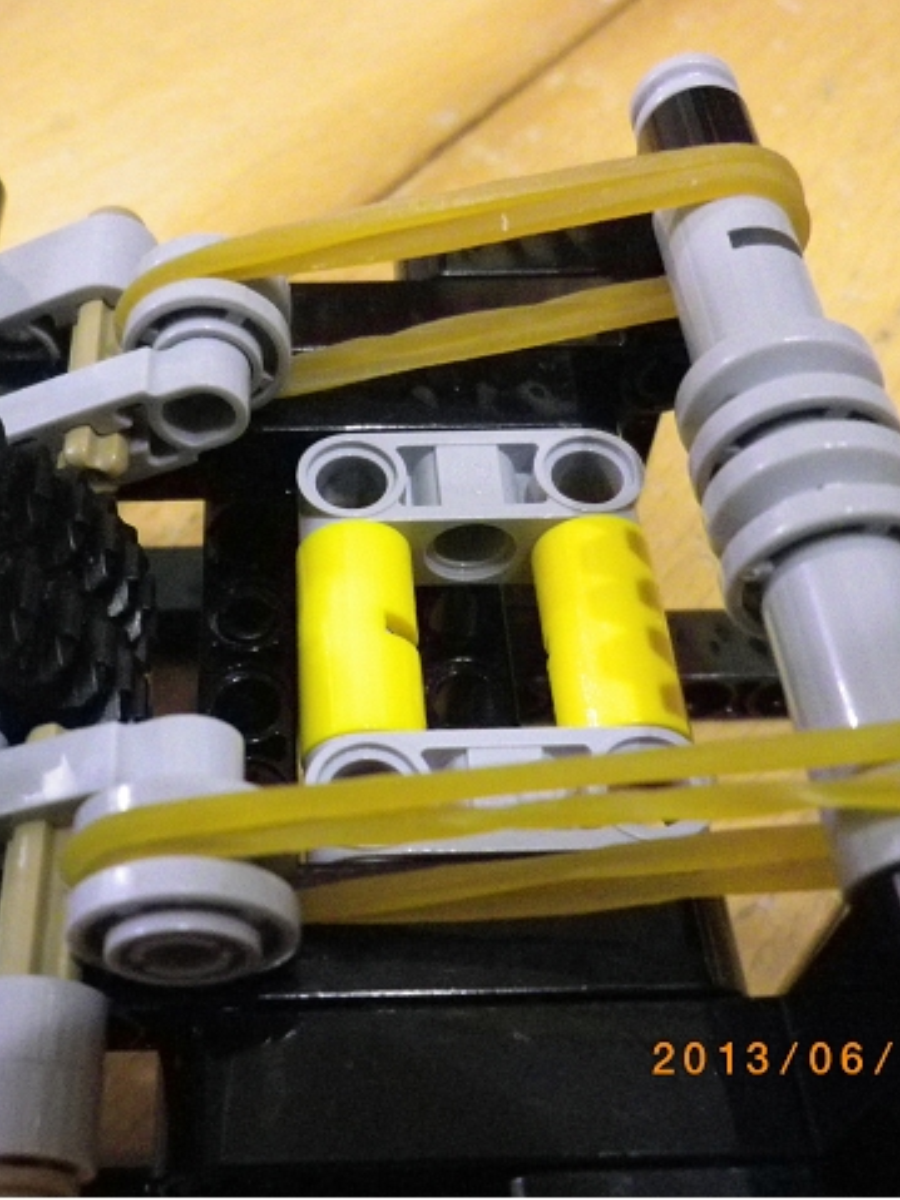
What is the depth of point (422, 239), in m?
0.08
